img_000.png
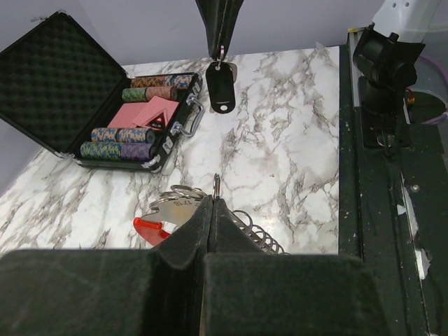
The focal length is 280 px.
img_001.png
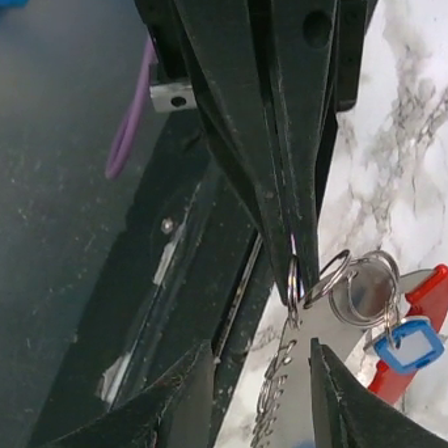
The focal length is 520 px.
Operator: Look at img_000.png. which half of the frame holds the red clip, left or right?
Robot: left
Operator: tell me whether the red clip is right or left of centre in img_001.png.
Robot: right
